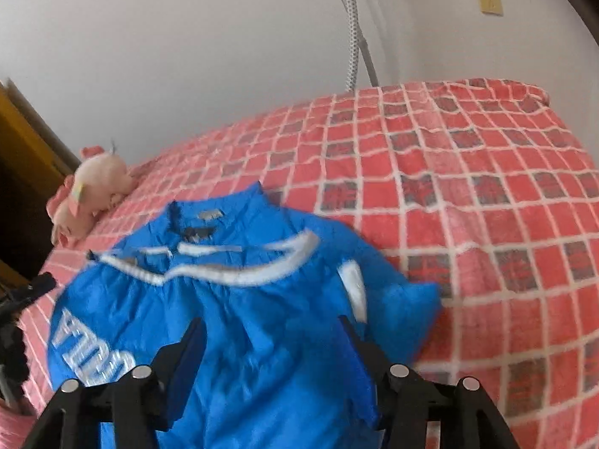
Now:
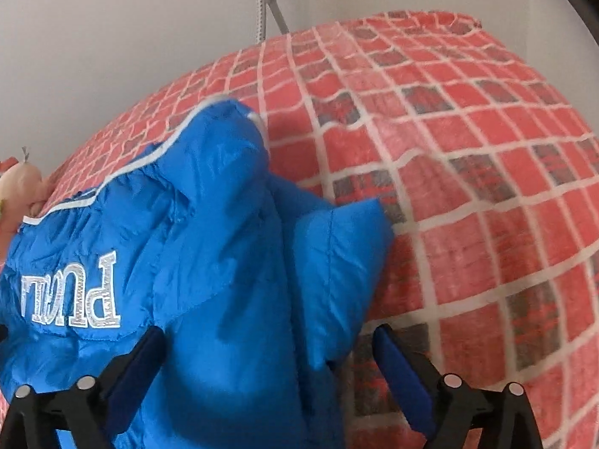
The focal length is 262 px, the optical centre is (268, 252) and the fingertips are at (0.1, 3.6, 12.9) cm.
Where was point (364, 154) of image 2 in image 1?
[434, 237]
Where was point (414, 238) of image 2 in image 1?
[456, 311]
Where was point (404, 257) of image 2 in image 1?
[446, 324]
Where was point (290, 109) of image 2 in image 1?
[382, 180]
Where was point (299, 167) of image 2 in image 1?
[384, 238]
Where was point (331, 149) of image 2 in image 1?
[410, 227]
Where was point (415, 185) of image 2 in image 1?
[466, 271]
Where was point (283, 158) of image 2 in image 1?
[373, 226]
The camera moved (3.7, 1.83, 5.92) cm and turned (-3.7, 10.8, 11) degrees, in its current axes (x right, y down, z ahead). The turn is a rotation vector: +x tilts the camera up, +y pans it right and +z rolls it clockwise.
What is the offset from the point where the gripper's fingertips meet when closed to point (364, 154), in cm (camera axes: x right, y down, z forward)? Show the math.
In image 1: (434, 237)
Lens distortion: large, but it mostly cancels out here
Without the rotation = (434, 237) rotated by (3.7, -10.8, -11) degrees = (366, 198)
Parallax in y = 198 − 154 = 44 px
Pixels from centre = 198 − 252 = -54 px
Depth = (focal length × move down − pixels from centre × move ahead) / parallax = (262 × 1.83 − (-54) × 5.92) / 44 = (479.46 − (-319.68)) / 44 = 799.14 / 44 = 18.2 cm
Right of the camera ≈ 7.4 cm
Down from the camera ≈ -7.5 cm
Offset = (right, down, depth) − fingertips = (7.4, -7.5, 18.2) − (0.1, 3.6, 12.9) = (7.3, -11.1, 5.3) cm
Between the fingers? no
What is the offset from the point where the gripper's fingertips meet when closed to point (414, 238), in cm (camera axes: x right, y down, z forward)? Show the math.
In image 1: (456, 311)
Lens distortion: too large to triangulate
Estimated depth ≈ 13.7 cm
Right of the camera ≈ 8.6 cm
Down from the camera ≈ -0.8 cm
Offset = (right, down, depth) − fingertips = (8.6, -0.8, 13.7) − (0.1, 3.6, 12.9) = (8.5, -4.4, 0.8) cm
Between the fingers? no
